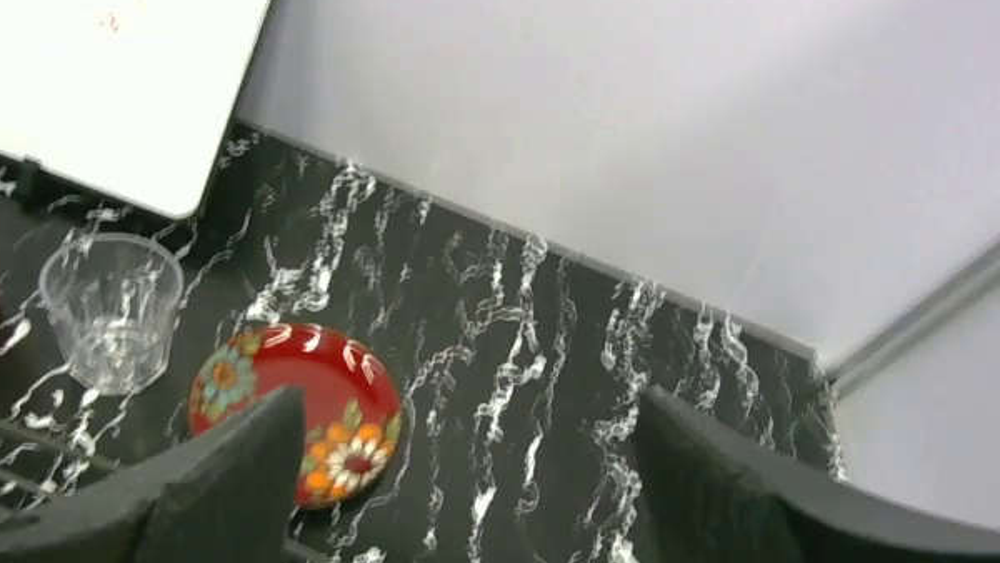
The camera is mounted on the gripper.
Relative to the hand, does the plate located at column 327, row 383 fall on the left or right? Answer: It's left for the plate located at column 327, row 383.
Advance the TCP 100 millimeters along its approach direction: would it remain short of the plate located at column 327, row 383? Write 1 for yes and 0 for no. Answer: 1
